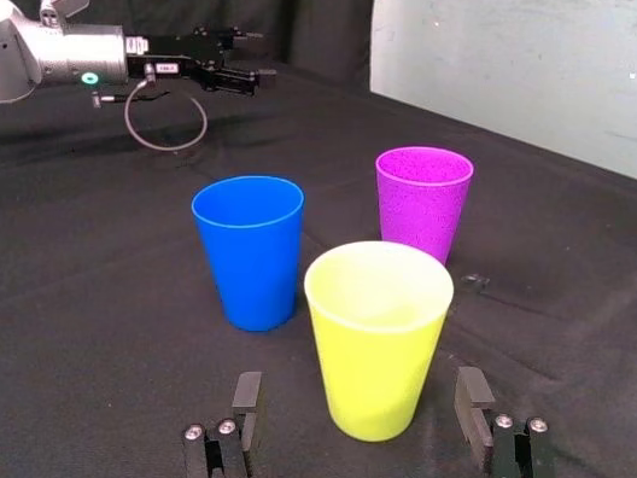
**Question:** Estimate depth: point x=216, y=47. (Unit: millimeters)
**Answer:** 501mm.

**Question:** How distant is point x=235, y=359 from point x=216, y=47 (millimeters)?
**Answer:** 357mm.

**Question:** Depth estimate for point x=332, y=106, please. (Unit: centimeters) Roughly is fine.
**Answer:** 70cm.

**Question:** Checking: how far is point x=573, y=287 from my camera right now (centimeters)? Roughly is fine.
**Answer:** 33cm.

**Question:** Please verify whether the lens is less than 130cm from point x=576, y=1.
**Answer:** Yes.

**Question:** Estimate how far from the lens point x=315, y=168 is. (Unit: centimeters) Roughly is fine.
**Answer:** 51cm.

